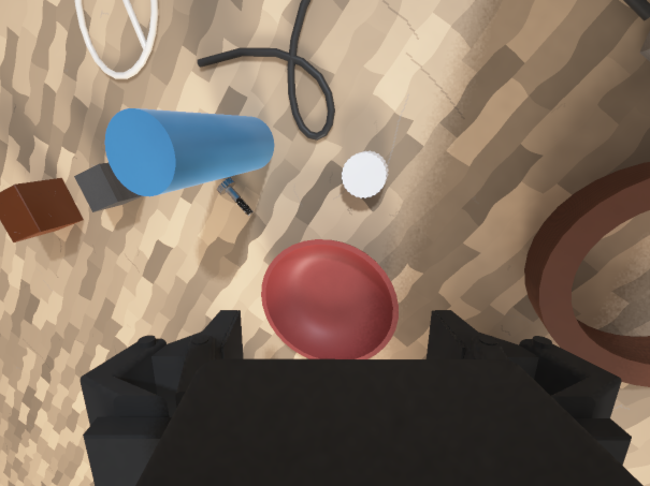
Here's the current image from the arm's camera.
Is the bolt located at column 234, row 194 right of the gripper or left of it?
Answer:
left
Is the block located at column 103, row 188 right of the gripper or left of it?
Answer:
left
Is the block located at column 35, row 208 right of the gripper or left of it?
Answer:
left
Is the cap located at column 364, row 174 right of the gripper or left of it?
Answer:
right
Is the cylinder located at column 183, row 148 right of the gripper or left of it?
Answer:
left
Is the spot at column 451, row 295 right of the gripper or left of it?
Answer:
right
